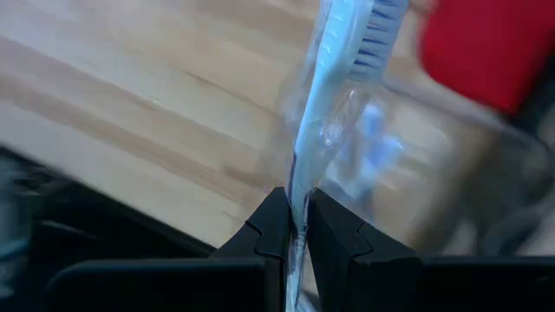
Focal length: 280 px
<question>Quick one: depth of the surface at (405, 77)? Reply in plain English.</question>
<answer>About 24.7 cm from the camera.</answer>
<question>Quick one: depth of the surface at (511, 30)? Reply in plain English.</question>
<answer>About 21.7 cm from the camera.</answer>
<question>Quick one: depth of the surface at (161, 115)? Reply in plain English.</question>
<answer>About 31.4 cm from the camera.</answer>
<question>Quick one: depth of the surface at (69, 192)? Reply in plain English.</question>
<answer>About 35.0 cm from the camera.</answer>
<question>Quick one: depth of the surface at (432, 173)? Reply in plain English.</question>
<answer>About 26.4 cm from the camera.</answer>
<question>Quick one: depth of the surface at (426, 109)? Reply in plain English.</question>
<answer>About 25.0 cm from the camera.</answer>
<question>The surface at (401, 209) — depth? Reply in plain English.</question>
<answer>It's about 28.0 cm away.</answer>
